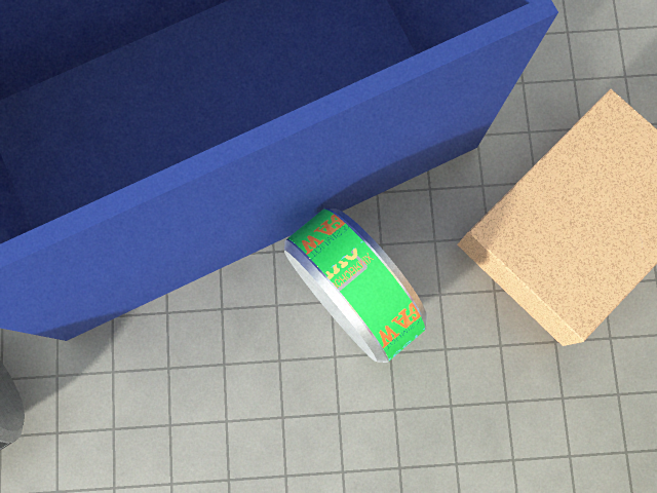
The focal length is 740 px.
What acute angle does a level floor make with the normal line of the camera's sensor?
79 deg
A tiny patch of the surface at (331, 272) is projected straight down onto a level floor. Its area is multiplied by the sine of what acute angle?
79 deg
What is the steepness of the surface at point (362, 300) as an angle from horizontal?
16 deg
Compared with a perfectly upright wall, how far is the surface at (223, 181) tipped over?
0 deg
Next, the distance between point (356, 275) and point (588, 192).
15 cm
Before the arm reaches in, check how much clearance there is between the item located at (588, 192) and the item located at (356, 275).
5 cm
